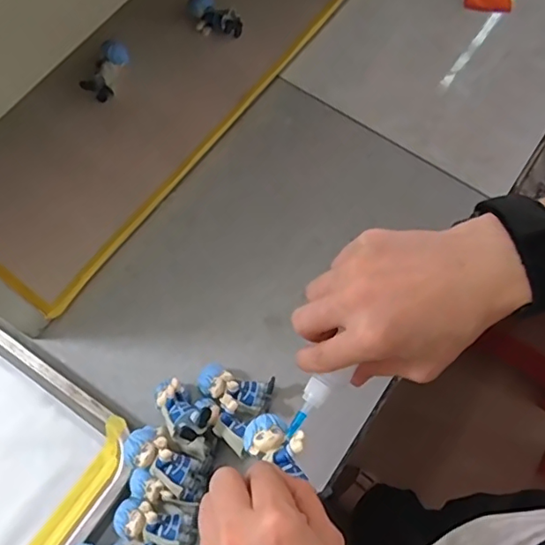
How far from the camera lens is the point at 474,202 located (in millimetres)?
533

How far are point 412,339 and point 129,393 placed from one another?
0.276 meters

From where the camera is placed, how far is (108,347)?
0.474 metres

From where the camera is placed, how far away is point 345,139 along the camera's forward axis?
0.554 m

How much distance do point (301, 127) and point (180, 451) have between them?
0.336 m

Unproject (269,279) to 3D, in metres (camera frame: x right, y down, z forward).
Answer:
(-0.003, 0.007, 0.505)

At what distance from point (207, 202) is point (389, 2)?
32.7 centimetres

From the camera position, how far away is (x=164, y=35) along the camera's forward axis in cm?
57.4

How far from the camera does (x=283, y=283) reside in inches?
19.85

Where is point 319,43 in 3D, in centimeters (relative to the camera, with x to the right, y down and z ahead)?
(5.2, -25.4, 59.9)

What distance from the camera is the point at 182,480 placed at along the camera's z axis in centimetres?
39.3

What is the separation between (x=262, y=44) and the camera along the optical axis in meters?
0.620

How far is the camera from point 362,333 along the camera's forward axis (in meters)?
0.276

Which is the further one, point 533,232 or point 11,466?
point 11,466

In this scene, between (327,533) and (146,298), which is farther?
(146,298)

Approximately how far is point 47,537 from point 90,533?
4.8 centimetres

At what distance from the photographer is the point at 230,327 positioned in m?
0.484

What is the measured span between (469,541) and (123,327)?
32.7 centimetres

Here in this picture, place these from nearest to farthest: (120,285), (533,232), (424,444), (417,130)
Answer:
(533,232), (120,285), (417,130), (424,444)

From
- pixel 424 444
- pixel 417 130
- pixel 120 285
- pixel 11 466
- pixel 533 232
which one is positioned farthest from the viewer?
pixel 424 444

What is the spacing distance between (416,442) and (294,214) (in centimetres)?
96.0

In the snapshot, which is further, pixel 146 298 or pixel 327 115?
pixel 327 115

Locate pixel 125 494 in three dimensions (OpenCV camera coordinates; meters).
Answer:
(-0.113, 0.170, 0.415)
